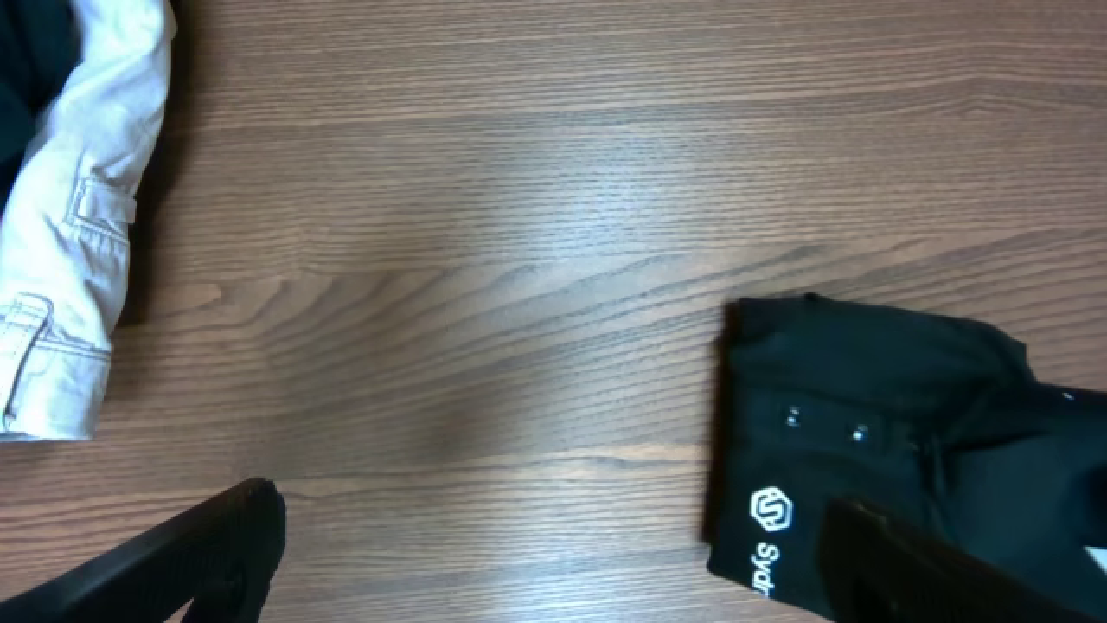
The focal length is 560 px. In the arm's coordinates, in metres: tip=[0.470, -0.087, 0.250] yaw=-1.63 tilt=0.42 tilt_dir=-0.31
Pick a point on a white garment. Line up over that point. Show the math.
White garment: at (71, 199)
Spot straight below the gripper: (508, 346)
Offset right in the picture ≈ -0.185 m
Offset up in the picture ≈ 0.071 m
Picture right, in the arm's axes = (cos(yaw), sin(yaw)) = (cos(-1.63), sin(-1.63)) = (-0.059, -0.998)
Picture up, in the arm's axes = (-sin(yaw), cos(yaw)) = (0.998, -0.059)
Move = offset right × picture right + offset up × picture up = -0.185 × (-0.059, -0.998) + 0.071 × (0.998, -0.059) = (0.082, 0.180) m
Goal = tip + move = (0.470, -0.087) + (0.082, 0.180) = (0.552, 0.093) m
Length of the move = √(0.082² + 0.180²) = 0.198 m
Lined up before moving (within 0.02 m)? 0.198 ≥ 0.02, so no
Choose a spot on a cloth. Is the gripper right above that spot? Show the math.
Cloth: at (893, 412)
Spot straight below the gripper: (508, 346)
Offset right in the picture ≈ 0.225 m
Offset up in the picture ≈ -0.035 m
Picture right, in the arm's axes = (cos(yaw), sin(yaw)) = (cos(-1.63), sin(-1.63)) = (-0.059, -0.998)
Picture up, in the arm's axes = (-sin(yaw), cos(yaw)) = (0.998, -0.059)
Move = offset right × picture right + offset up × picture up = 0.225 × (-0.059, -0.998) + (-0.035) × (0.998, -0.059) = (-0.048, -0.222) m
Goal = tip + move = (0.470, -0.087) + (-0.048, -0.222) = (0.422, -0.309) m
Length of the move = √((-0.048)² + (-0.222)²) = 0.227 m
Lined up (within 0.02 m)? 0.227 ≥ 0.02, so no
